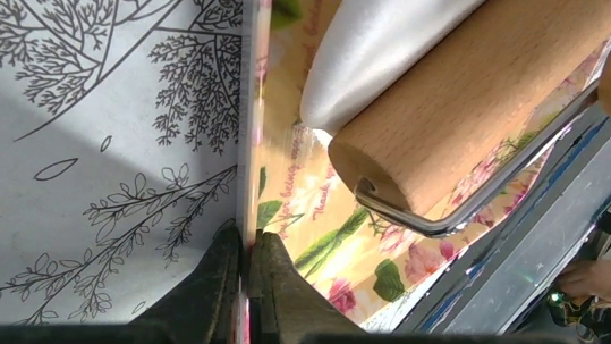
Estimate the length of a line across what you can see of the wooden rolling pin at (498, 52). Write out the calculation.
Physical size ≈ 2.9 cm
Opposite edges: (468, 18), (541, 102)
Size in pixels = √((541 − 468)² + (102 − 18)²) = 111 px
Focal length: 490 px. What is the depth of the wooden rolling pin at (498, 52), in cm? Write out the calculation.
Depth = focal length × physical size / size in pixels = 490 × 2.9 / 111 = 12.8 cm
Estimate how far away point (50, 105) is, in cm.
9.1
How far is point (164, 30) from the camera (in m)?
0.097
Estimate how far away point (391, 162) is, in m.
0.116
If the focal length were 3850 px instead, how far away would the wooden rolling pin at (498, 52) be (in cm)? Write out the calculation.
Depth = focal length × physical size / size in pixels = 3850 × 2.9 / 111 = 100.6 cm
